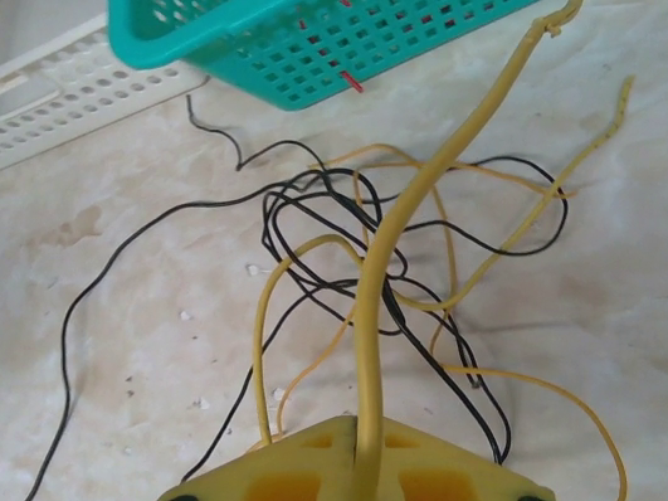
- What's the distance to the surface at [571, 151] from the camera position (metres)? No need to be exact.
- ~0.23 m
- If I'm looking through this camera, how far away is the surface at [388, 332] (metres)? No need to be exact.
- ~0.24 m
- Camera-wise, the surface at [66, 238] or the surface at [420, 220], which is closer?
- the surface at [420, 220]
- In this image, which is closer: the surface at [516, 426] or the surface at [78, 86]?
- the surface at [516, 426]
- How far is the surface at [400, 106] from me, looking through this camera (metres)? No need to be exact.
- ~0.28 m
- how far is the surface at [388, 332] from the surface at [516, 426] in real life
[metres] No need to be exact.
- ~0.07 m
